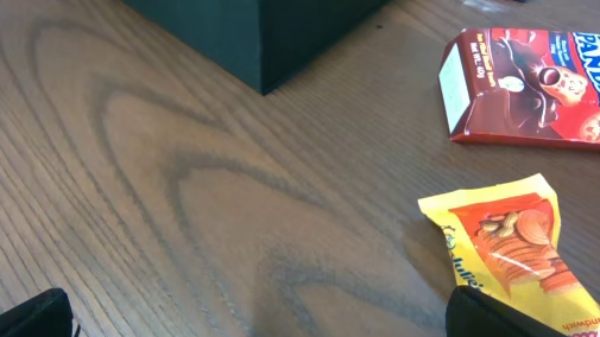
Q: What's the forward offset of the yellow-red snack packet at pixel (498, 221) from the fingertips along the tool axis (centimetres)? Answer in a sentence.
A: Along the gripper's pointing direction, the yellow-red snack packet at pixel (498, 221) lies ahead of the fingertips by 8.9 centimetres.
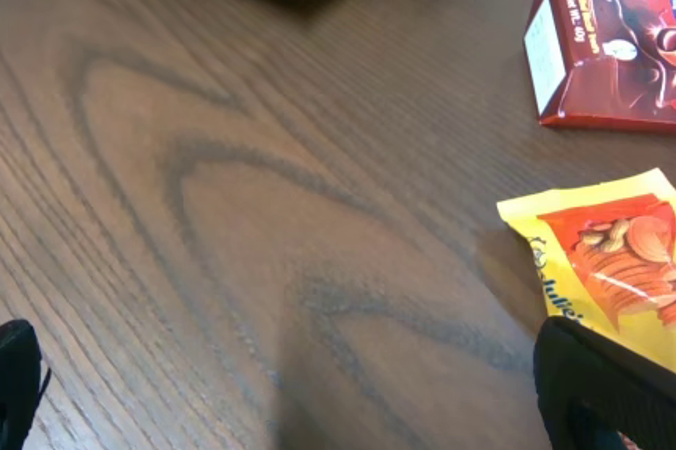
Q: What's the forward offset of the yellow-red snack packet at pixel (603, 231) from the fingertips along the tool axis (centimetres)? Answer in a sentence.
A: Along the gripper's pointing direction, the yellow-red snack packet at pixel (603, 231) lies ahead of the fingertips by 8.9 centimetres.
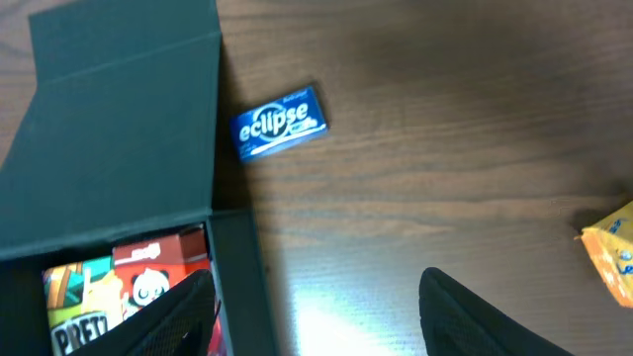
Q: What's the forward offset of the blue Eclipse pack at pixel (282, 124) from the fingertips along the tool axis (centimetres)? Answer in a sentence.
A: Along the gripper's pointing direction, the blue Eclipse pack at pixel (282, 124) lies ahead of the fingertips by 18.8 centimetres.
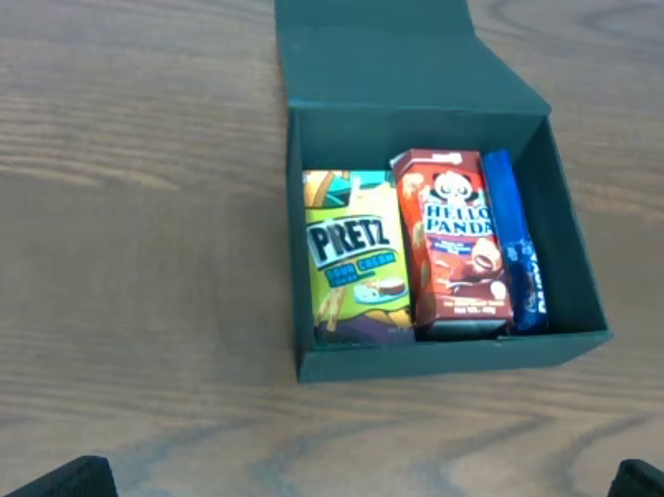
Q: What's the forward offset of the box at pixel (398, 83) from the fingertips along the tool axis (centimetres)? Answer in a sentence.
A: Along the gripper's pointing direction, the box at pixel (398, 83) lies ahead of the fingertips by 38.0 centimetres.
